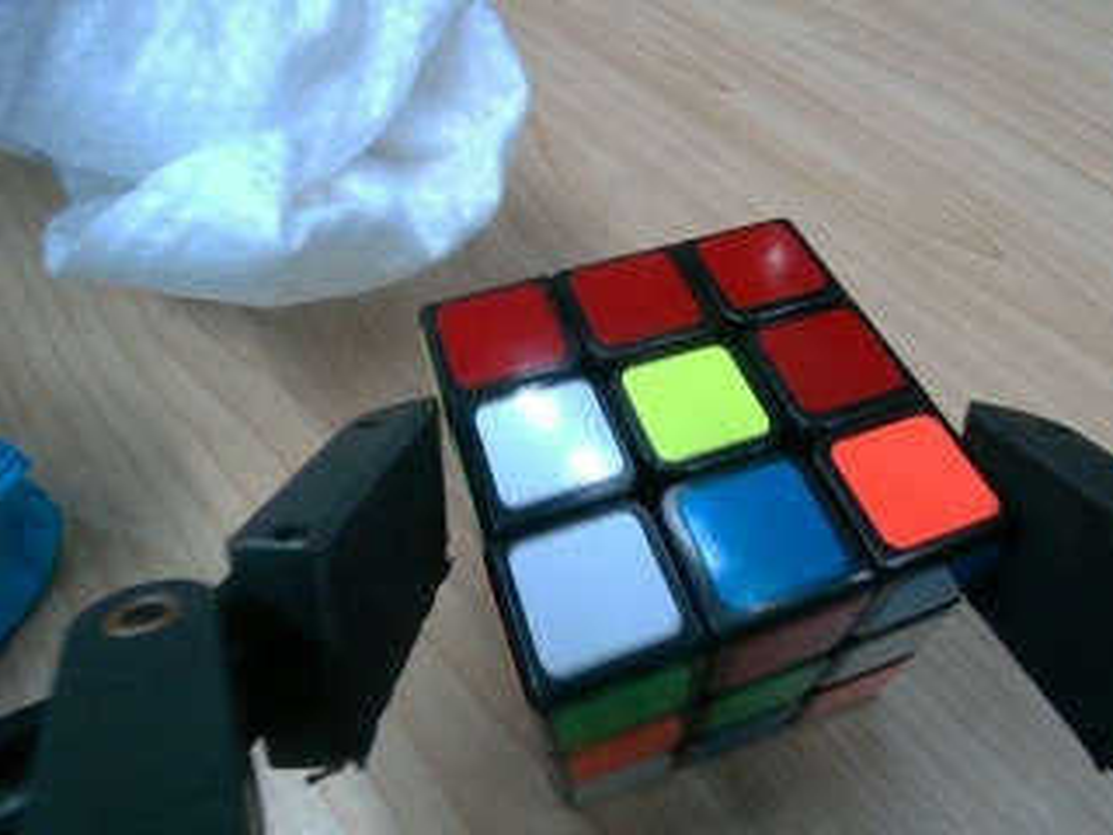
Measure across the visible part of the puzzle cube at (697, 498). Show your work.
Actual span ≈ 5.0 cm
Edge pixels: (484, 560), (949, 426)
Span in the image = sqrt((949 - 484)^2 + (560 - 426)^2) = 484 px
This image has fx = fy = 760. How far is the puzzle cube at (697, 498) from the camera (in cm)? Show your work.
Distance = focal length * actual span / span in the image = 760 * 5.0 / 484 = 7.9 cm
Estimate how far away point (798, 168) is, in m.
0.21
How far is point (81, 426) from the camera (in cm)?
15.5
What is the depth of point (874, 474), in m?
0.08
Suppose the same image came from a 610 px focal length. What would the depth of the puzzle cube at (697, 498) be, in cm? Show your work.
Distance = focal length * actual span / span in the image = 610 * 5.0 / 484 = 6.3 cm
